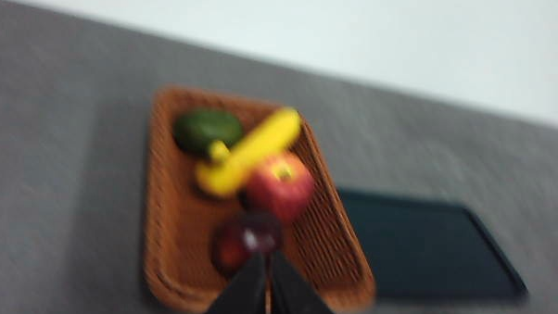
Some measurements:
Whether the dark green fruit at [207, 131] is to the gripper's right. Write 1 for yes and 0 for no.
0
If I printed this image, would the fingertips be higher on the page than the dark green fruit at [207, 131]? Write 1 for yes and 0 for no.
0
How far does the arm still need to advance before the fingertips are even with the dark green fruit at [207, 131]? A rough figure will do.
Approx. 14 in
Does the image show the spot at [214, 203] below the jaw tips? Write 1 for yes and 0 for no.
0
